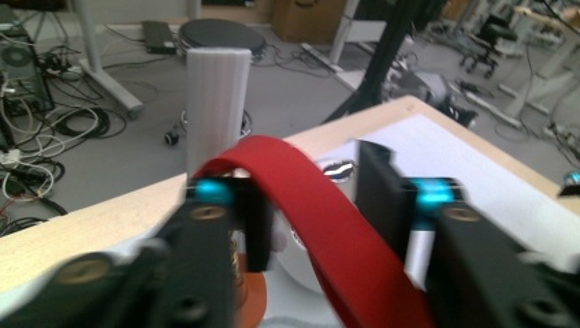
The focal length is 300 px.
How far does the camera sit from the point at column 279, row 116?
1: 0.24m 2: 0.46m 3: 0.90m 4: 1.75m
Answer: 4
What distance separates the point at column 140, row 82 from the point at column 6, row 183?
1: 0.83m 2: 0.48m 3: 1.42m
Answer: 1
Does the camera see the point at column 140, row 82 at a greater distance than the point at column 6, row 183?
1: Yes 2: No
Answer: 1
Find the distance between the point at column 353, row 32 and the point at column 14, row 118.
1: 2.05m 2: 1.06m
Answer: 1
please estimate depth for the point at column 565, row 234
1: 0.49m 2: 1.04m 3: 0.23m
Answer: 1
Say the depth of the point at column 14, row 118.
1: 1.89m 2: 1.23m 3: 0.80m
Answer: 2
